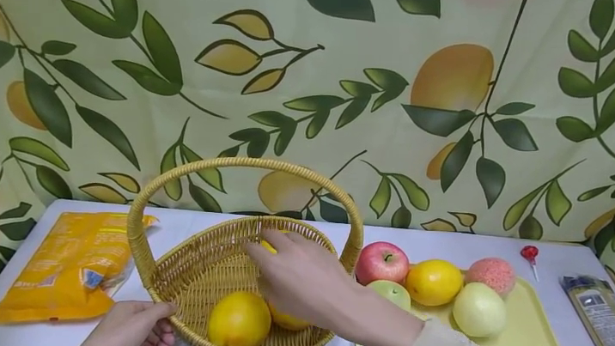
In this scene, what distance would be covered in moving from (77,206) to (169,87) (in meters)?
0.296

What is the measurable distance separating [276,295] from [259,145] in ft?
1.022

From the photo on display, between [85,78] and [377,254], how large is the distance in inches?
19.32

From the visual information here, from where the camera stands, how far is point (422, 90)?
1.817ft

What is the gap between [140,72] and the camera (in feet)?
1.795

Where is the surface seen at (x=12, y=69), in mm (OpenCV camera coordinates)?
(-388, -147, 559)

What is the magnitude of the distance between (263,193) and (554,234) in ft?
1.812

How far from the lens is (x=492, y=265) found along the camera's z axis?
589mm

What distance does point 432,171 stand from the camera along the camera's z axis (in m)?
0.636

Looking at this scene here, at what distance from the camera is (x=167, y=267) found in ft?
1.759

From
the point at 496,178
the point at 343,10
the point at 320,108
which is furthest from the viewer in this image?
the point at 496,178

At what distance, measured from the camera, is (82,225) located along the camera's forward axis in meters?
0.600

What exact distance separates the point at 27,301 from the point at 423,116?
0.594 metres

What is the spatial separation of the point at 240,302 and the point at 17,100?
0.448 meters

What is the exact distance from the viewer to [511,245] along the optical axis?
0.725 metres

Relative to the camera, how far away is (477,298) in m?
0.538

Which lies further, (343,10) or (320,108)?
(320,108)

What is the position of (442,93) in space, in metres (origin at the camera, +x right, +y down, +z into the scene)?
(0.179, -0.115, 0.547)

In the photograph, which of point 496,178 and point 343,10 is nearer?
point 343,10

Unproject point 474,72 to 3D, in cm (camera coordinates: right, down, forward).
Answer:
(20.9, -13.7, 51.9)

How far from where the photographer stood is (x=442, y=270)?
1.873ft

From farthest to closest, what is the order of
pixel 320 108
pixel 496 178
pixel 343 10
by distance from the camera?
pixel 496 178, pixel 320 108, pixel 343 10
